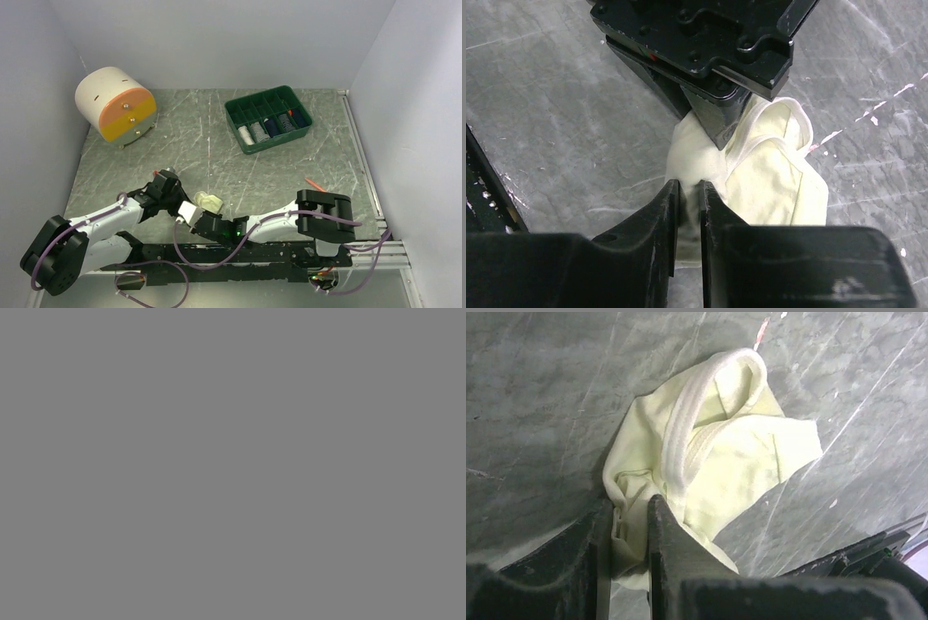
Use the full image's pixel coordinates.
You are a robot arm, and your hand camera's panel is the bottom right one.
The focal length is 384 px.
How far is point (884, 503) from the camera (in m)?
0.40
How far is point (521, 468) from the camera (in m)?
0.12
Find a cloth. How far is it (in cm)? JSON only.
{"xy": [716, 443], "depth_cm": 15.7}
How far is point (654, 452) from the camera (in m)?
0.14
